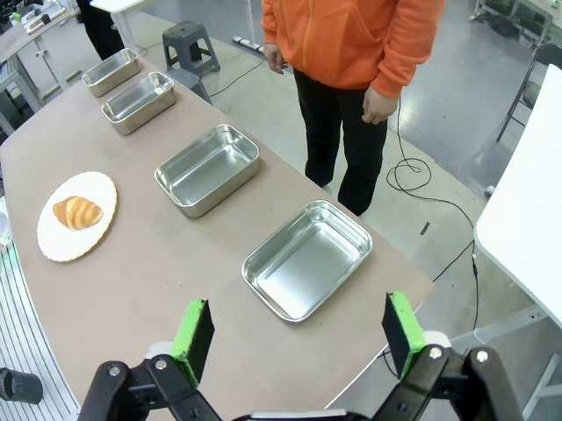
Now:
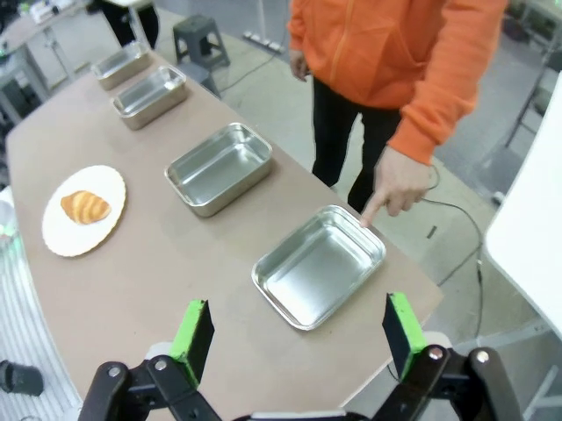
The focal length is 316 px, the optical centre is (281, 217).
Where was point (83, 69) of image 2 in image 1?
[74, 78]
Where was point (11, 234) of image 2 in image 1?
[6, 243]
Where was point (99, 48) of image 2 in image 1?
[90, 57]
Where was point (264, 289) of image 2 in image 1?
[254, 285]
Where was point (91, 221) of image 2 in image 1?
[84, 226]
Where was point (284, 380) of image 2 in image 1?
[277, 374]
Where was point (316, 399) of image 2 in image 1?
[310, 393]
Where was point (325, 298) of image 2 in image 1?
[314, 291]
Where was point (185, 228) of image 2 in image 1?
[176, 229]
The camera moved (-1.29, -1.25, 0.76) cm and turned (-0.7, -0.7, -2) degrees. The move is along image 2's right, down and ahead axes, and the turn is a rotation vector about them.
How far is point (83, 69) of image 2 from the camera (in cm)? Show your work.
In image 1: (74, 78)
Lens distortion: too large to triangulate
Depth by eye ≈ 235.5 cm
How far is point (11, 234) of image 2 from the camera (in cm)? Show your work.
In image 1: (6, 243)
Lens distortion: too large to triangulate
Depth by eye ≈ 72.8 cm
